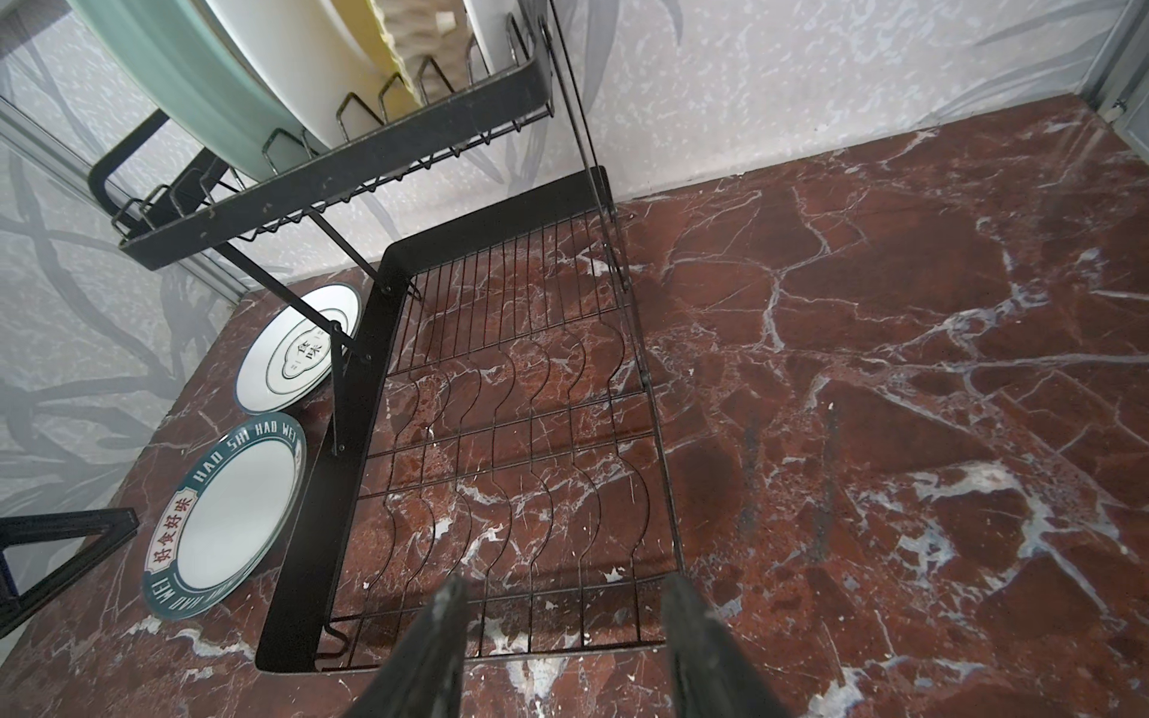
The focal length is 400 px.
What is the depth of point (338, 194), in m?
0.208
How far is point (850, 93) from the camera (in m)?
0.417
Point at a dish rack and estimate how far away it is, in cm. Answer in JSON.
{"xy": [488, 472], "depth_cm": 36.6}
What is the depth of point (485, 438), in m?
0.389
